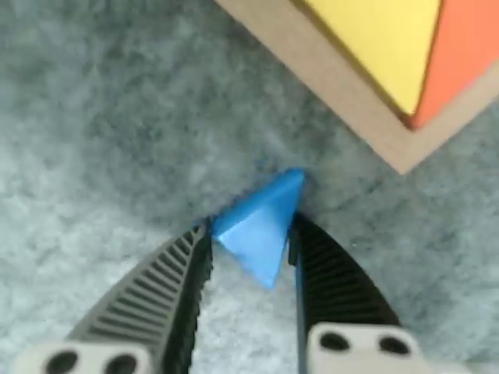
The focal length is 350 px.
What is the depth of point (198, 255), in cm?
10.5
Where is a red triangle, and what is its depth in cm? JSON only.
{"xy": [465, 50], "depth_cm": 8.1}
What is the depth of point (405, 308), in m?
0.151
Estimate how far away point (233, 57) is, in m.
0.086
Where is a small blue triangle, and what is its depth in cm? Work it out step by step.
Position in the image: (252, 229)
Endpoints: (225, 211), (288, 229)
Span in pixels = sqrt((288 - 225)^2 + (229 - 211)^2) = 66 px
True span: about 2.1 cm
Depth = focal length * true span / span in pixels = 350 * 2.1 / 66 = 11.1 cm
